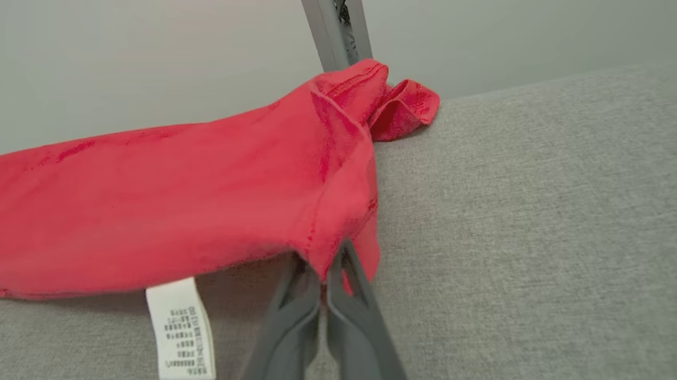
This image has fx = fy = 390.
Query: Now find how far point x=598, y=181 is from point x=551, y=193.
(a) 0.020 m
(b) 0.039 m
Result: a
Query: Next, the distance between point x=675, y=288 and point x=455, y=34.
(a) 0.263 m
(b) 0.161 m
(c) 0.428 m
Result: c
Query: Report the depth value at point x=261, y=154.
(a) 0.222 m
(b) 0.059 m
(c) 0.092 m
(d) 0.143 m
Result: a
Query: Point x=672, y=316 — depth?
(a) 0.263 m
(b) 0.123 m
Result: b
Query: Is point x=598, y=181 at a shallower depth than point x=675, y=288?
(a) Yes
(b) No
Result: b
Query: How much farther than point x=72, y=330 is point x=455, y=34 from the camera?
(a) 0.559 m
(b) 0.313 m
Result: b
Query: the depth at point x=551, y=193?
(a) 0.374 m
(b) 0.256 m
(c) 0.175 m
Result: c
